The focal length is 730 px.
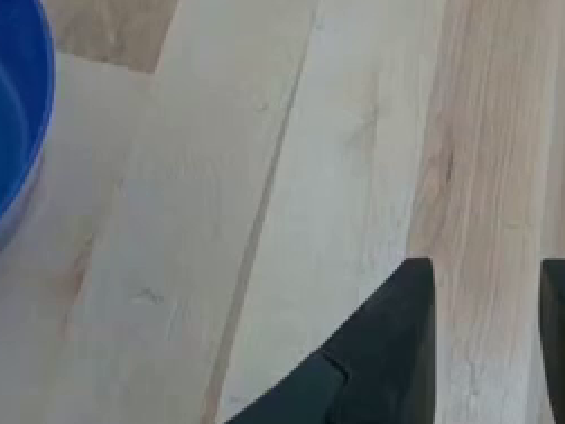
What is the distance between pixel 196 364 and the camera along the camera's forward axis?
205 millimetres

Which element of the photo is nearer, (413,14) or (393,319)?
(393,319)

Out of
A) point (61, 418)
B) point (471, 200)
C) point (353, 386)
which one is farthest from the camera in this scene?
point (471, 200)

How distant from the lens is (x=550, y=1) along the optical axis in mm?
249

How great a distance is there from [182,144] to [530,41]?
12.4 cm

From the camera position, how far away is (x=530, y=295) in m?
0.216

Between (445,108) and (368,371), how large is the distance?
174mm

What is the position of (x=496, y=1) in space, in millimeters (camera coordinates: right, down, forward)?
(76, -75, 247)

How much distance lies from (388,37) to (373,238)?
7.0 centimetres

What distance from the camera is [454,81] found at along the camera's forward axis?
23.6 cm

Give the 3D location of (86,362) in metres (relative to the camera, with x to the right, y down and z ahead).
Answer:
(-0.049, 0.038, 0.204)

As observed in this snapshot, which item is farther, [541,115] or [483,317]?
[541,115]

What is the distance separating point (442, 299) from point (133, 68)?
4.58 inches

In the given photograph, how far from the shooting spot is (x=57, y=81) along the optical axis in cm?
22.6

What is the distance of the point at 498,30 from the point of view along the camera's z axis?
0.798 ft

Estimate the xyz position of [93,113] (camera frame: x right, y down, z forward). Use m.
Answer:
(-0.054, -0.029, 0.224)

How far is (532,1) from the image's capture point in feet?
0.814

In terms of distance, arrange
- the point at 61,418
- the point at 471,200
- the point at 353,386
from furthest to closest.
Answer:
the point at 471,200 → the point at 61,418 → the point at 353,386

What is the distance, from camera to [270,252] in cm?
21.5

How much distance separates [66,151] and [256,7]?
0.242 ft

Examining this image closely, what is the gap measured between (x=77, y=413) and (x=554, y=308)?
14.5cm

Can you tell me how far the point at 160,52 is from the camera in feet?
0.759

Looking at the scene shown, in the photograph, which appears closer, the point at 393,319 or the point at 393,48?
the point at 393,319
